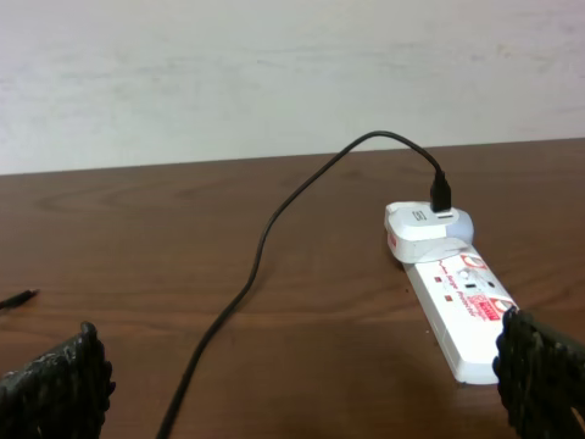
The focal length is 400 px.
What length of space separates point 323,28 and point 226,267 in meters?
0.348

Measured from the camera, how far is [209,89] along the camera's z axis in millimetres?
561

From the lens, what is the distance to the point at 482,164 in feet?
1.830

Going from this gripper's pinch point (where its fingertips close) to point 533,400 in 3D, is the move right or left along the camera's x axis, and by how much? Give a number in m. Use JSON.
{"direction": "right", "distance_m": 0.052}

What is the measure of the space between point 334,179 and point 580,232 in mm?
285

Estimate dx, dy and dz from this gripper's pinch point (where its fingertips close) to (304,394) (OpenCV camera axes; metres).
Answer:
(0.008, 0.084, 0.173)

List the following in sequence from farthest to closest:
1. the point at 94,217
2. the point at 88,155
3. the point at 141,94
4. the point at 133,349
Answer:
the point at 88,155, the point at 141,94, the point at 94,217, the point at 133,349

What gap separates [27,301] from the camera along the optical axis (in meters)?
0.363

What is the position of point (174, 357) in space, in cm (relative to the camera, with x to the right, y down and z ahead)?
(-8.9, 10.5, 30.1)

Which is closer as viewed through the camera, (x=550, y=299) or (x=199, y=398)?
(x=199, y=398)

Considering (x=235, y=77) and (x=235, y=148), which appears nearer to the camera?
(x=235, y=77)

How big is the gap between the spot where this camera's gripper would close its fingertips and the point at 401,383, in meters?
0.207

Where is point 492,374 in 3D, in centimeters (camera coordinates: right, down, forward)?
(13.2, 10.3, 26.0)

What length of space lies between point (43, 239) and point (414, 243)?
1.341 feet

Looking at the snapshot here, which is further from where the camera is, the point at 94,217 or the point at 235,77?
the point at 235,77

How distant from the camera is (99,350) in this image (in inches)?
3.67

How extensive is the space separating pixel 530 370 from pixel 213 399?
230mm

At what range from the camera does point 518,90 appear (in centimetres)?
57.9

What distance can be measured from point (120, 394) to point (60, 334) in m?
0.092

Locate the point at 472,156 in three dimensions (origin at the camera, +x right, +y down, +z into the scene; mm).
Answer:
(267, -93, 584)

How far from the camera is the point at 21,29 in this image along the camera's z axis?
51.2 centimetres

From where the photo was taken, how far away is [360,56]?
54.6 cm

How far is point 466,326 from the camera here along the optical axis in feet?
0.912

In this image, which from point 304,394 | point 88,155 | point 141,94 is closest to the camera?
point 304,394

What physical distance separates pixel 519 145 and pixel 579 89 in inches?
4.38

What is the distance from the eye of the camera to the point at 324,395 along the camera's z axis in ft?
0.875

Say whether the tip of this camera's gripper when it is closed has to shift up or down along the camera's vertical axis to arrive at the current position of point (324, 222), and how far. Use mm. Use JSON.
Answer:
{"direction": "up", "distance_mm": 31}
